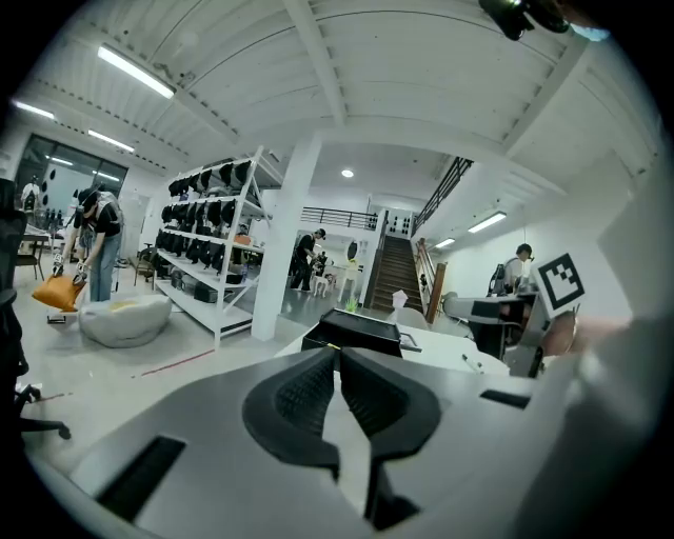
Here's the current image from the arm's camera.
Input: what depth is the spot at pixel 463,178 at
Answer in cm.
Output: 228
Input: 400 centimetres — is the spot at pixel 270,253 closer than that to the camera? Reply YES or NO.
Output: YES
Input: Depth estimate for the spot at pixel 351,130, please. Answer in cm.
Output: 162
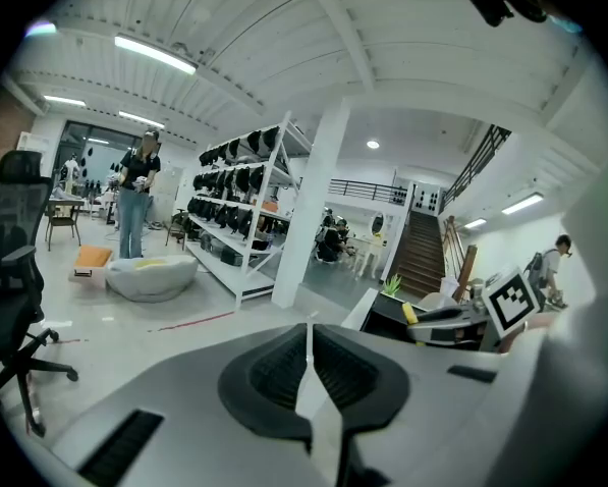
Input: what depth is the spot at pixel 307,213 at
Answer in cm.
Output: 165
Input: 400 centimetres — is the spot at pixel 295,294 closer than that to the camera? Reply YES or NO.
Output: YES
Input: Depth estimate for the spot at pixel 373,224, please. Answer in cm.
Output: 403
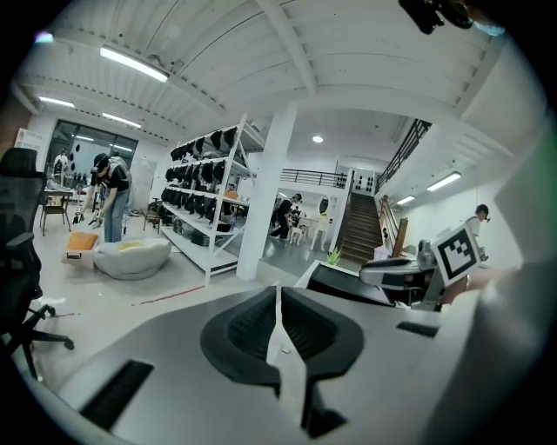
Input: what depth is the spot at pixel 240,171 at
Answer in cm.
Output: 177
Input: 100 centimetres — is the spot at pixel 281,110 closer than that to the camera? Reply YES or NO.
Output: NO
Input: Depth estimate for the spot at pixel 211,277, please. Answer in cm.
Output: 155
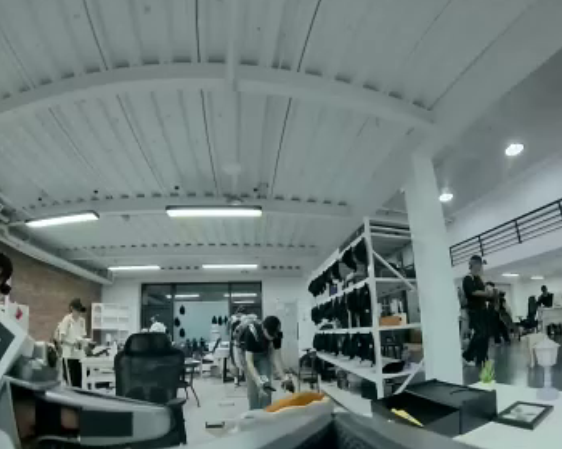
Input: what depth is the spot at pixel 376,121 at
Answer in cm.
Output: 232
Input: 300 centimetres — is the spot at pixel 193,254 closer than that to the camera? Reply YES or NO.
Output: NO
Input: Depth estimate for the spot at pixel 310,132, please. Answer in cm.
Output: 255
